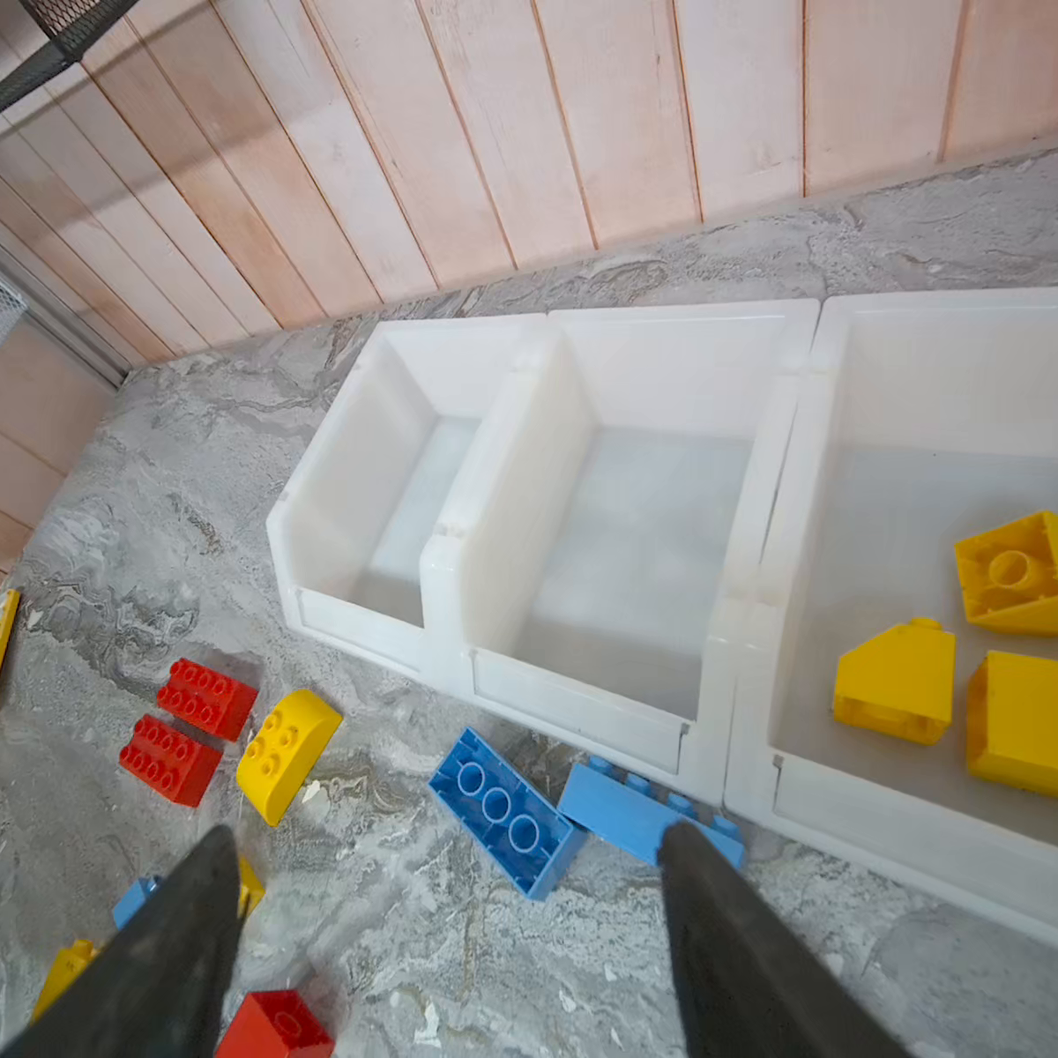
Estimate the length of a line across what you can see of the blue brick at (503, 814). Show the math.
Actual size ≈ 3.1 cm
Edges: (478, 841), (530, 786)
Size in the image = sqrt((530 - 478)^2 + (841 - 786)^2) = 76 px
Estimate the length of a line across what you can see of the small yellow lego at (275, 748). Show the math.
Actual size ≈ 3.6 cm
Edges: (255, 736), (309, 770)
Size in the image = sqrt((309 - 255)^2 + (770 - 736)^2) = 64 px
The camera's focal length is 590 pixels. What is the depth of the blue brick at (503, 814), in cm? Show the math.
Distance = focal length * actual size / size in the image = 590 * 3.1 / 76 = 24.1 cm
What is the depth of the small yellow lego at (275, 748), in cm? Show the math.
Distance = focal length * actual size / size in the image = 590 * 3.6 / 64 = 33.2 cm
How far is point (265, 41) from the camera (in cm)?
42.1
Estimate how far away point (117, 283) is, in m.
0.666
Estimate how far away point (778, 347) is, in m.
0.231
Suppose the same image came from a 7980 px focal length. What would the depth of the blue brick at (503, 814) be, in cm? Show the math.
Distance = focal length * actual size / size in the image = 7980 * 3.1 / 76 = 325.5 cm
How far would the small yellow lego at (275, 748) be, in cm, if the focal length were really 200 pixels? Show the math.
Distance = focal length * actual size / size in the image = 200 * 3.6 / 64 = 11.2 cm
